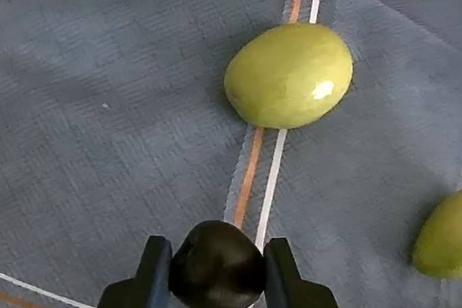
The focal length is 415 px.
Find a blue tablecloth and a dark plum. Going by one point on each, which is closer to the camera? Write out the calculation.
Blue tablecloth: pixel (5, 70), depth ~ 15.0 cm
Dark plum: pixel (217, 276), depth ~ 10.8 cm
Comparison: 10.8 < 15.0
Closer: dark plum
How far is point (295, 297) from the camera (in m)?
0.09
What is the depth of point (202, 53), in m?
0.17
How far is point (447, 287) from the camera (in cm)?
17.3
